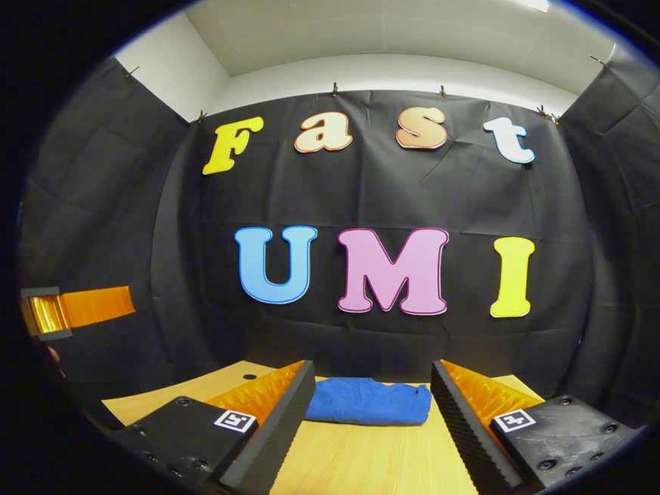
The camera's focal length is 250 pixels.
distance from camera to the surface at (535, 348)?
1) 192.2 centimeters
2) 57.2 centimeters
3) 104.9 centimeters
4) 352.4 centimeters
2
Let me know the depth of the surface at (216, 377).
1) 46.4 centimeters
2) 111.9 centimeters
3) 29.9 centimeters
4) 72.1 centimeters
4
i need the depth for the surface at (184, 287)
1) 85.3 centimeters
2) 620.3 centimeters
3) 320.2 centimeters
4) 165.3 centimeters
1
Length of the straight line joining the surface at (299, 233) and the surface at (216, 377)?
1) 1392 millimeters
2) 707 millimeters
2
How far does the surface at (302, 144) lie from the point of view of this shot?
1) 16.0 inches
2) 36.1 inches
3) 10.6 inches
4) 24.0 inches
2
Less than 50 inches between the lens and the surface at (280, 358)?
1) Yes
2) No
1
